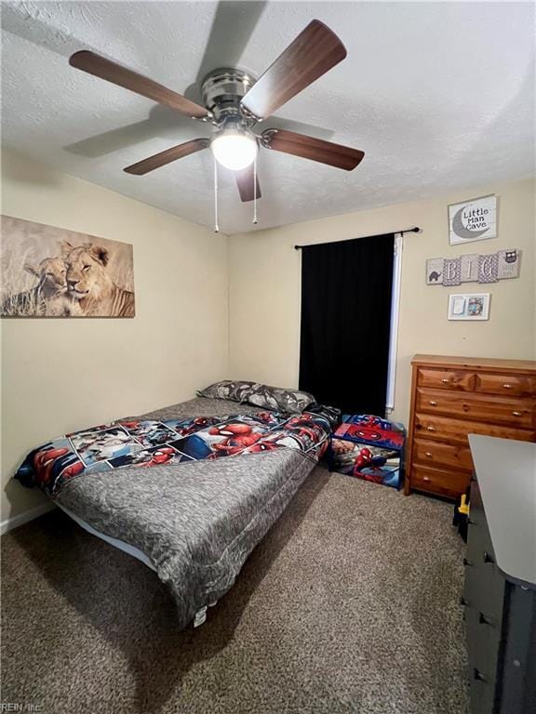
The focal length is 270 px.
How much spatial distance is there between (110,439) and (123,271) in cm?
143

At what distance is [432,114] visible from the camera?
144cm

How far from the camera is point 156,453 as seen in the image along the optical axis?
1.85m

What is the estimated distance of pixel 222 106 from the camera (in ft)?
4.14

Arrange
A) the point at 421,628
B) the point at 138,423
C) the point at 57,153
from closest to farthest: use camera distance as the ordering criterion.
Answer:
the point at 421,628
the point at 57,153
the point at 138,423

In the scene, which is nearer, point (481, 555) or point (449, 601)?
point (481, 555)

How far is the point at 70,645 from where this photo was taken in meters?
1.22

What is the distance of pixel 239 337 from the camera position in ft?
11.9

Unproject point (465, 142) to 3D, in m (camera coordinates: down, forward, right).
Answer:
(-1.30, 1.66, 1.20)

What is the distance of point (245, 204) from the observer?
2.57 metres

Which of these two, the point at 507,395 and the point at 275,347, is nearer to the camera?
the point at 507,395

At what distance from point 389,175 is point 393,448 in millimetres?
2168

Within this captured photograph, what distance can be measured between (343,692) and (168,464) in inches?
50.9

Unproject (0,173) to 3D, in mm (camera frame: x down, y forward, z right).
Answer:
(-1189, 1776, -1731)

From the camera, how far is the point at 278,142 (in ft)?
4.44

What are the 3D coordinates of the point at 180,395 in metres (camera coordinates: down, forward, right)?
(0.44, 3.11, -1.00)

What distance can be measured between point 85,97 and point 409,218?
8.16 ft

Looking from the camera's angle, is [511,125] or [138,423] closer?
[511,125]

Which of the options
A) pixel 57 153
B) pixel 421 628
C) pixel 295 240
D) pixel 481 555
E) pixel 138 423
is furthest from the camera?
pixel 295 240

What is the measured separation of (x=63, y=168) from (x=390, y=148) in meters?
2.29

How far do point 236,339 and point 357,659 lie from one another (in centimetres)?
301

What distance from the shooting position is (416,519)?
6.56 feet

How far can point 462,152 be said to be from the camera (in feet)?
5.74
